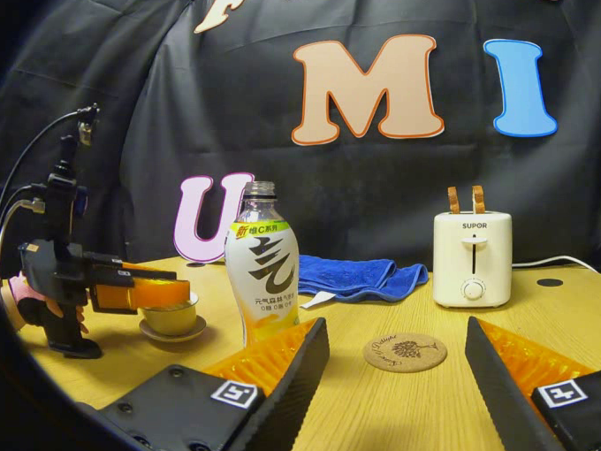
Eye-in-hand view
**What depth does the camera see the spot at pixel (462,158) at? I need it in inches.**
I'd say 24.6in.

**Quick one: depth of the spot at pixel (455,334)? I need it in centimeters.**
Roughly 34.6cm from the viewpoint.

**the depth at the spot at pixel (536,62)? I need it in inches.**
Its depth is about 18.1in.

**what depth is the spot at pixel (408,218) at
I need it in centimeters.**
Roughly 71.5cm from the viewpoint.

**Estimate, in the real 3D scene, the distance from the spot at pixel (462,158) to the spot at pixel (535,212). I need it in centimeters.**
That's roughly 25.9cm.

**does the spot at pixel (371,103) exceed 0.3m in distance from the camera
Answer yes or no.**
yes

